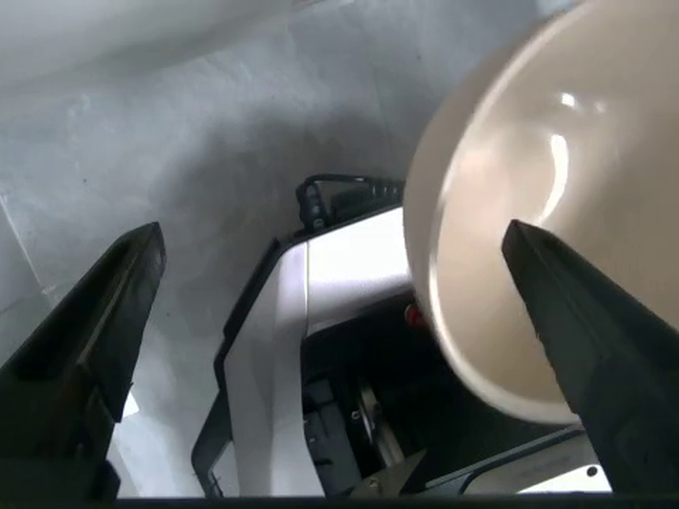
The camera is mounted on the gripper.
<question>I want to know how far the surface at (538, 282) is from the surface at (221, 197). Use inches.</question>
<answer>22.2 inches</answer>
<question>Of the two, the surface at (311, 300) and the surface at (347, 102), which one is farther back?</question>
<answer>the surface at (347, 102)</answer>
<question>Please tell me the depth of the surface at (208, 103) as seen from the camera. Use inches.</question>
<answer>24.4 inches</answer>
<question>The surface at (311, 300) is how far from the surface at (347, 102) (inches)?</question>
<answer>12.8 inches</answer>
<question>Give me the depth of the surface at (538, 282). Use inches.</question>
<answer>5.6 inches</answer>
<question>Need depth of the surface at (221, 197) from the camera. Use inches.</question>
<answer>25.6 inches</answer>
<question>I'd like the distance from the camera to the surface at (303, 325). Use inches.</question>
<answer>18.4 inches</answer>
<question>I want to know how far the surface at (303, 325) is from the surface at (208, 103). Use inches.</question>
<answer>13.6 inches</answer>
